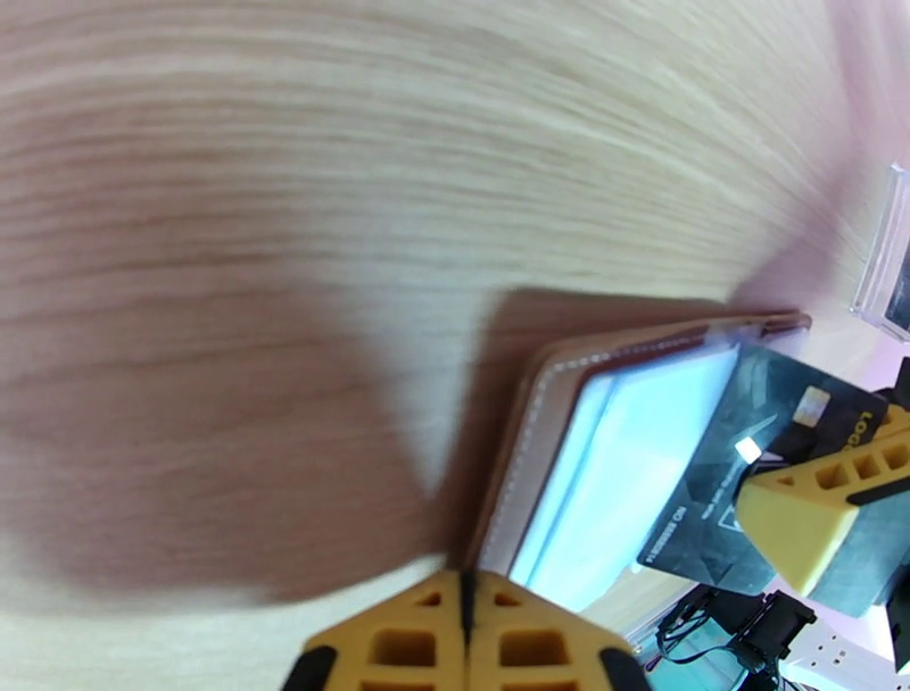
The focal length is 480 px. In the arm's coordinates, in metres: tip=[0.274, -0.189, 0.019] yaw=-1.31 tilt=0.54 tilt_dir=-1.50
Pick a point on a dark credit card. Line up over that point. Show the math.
Dark credit card: at (738, 456)
Where the gripper would land: (442, 550)
Offset right in the picture ≈ 0.086 m
Offset up in the picture ≈ 0.001 m
Picture right, in the arm's axes = (cos(yaw), sin(yaw)) = (cos(-1.31), sin(-1.31)) = (0.258, -0.966)
Picture up, in the arm's axes = (-sin(yaw), cos(yaw)) = (0.966, 0.258)
Move = offset right * picture right + offset up * picture up = 0.086 * (0.258, -0.966) + 0.001 * (0.966, 0.258) = (0.023, -0.083) m
New position = tip + move = (0.274, -0.189) + (0.023, -0.083) = (0.297, -0.272) m
Length of the move = sqrt(0.023^2 + (-0.083)^2) = 0.086 m
Lined up already (within 0.02 m)? 0.086 >= 0.02, so no
